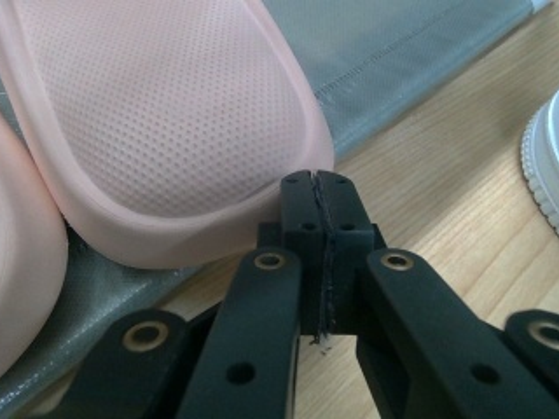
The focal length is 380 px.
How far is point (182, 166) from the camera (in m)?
0.105
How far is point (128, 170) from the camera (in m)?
0.101
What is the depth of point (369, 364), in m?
0.077
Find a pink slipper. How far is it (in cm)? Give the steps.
Location: (172, 131)
Opposite edges: (33, 158), (288, 46)
Apparent size = sqrt((288 - 33)**2 + (158 - 46)**2) = 279 px
Real size ~ 8.6 cm
Distance = focal length * real size / apparent size = 380 * 8.6 / 279 = 11.7 cm
